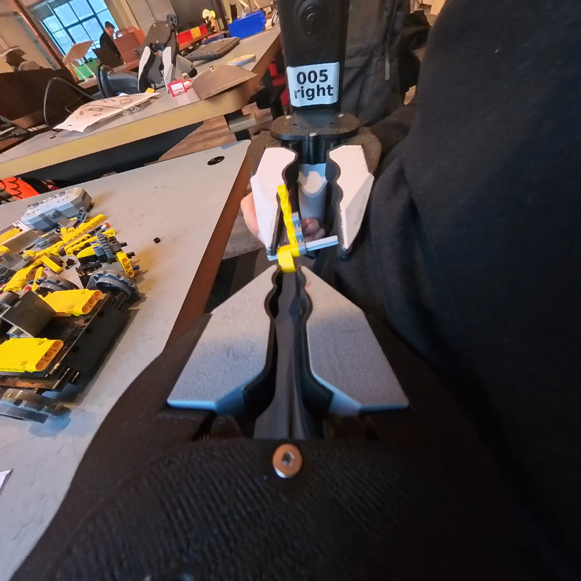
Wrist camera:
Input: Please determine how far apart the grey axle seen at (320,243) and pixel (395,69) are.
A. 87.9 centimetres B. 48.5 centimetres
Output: A. 87.9 centimetres
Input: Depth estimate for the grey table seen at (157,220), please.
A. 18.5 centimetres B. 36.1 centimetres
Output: B. 36.1 centimetres
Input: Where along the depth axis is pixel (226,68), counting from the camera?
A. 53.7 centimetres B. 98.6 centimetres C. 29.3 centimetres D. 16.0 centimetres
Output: A. 53.7 centimetres
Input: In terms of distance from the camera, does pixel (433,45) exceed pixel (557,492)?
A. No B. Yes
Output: B. Yes
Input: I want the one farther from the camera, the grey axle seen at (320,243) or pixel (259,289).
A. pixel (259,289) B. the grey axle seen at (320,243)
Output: B. the grey axle seen at (320,243)
